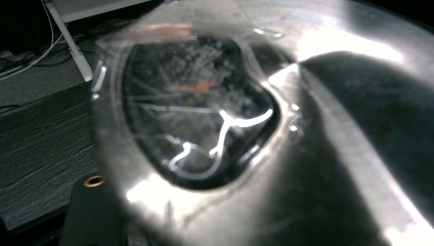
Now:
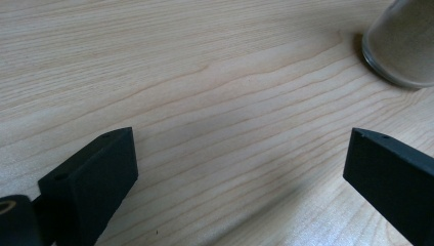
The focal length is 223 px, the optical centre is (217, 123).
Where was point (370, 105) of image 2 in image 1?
out of view
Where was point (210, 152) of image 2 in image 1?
out of view
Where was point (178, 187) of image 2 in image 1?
out of view
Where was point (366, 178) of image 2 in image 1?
on the gripper
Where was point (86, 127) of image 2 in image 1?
out of view
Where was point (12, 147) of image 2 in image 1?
out of view
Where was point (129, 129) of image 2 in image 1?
on the gripper
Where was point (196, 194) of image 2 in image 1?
out of view
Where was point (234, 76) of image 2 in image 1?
out of view
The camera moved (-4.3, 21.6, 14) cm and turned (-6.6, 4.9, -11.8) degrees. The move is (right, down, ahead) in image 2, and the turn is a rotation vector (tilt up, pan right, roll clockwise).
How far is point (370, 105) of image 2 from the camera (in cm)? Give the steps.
Same point in image 1: out of view, so can't triangulate
Depth ≈ 17.8 cm
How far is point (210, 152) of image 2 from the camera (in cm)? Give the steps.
Same point in image 1: out of view, so can't triangulate
Depth ≈ 12.8 cm
